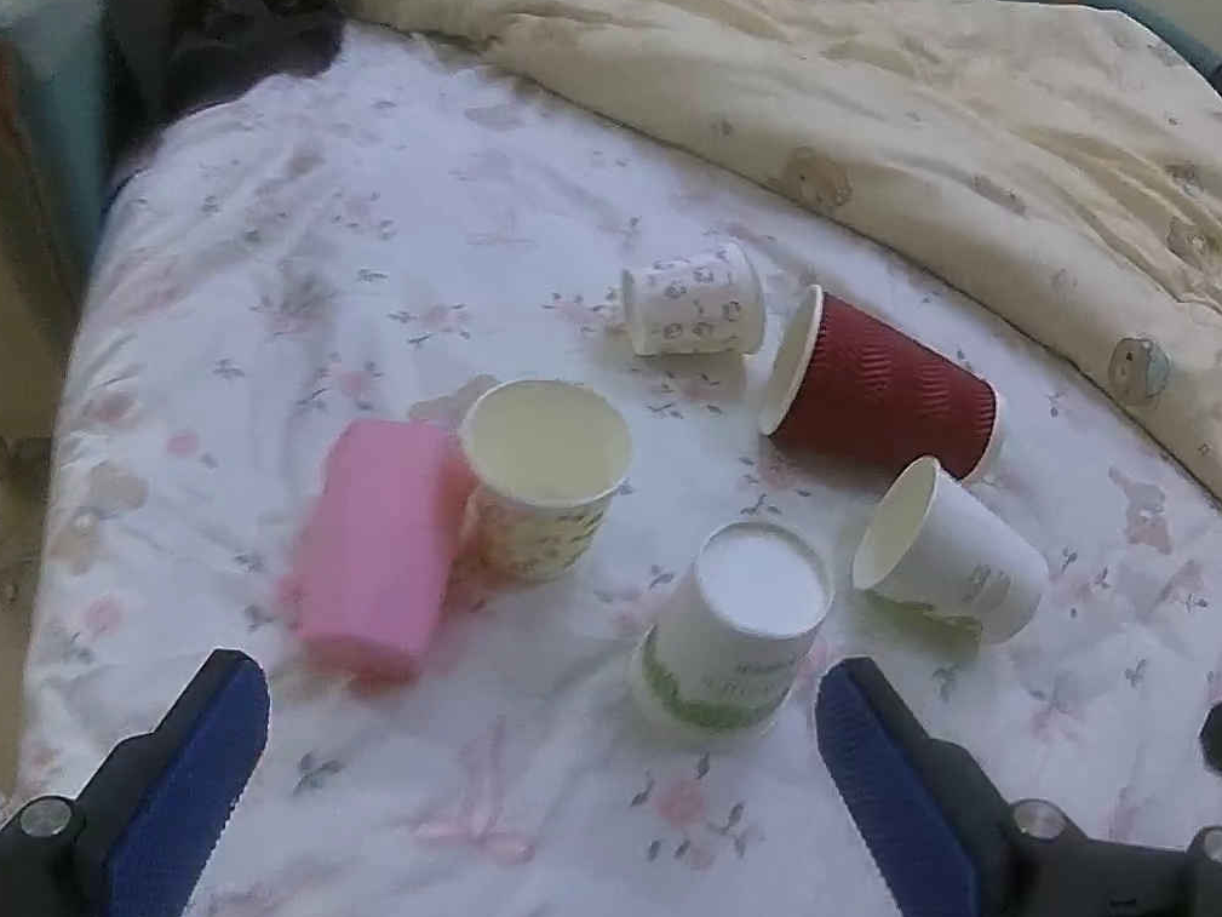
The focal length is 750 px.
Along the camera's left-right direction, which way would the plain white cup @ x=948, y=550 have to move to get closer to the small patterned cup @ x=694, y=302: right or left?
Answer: left
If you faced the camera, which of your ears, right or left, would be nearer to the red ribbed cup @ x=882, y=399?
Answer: left
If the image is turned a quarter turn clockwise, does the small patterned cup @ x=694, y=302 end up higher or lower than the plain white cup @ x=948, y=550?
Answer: higher
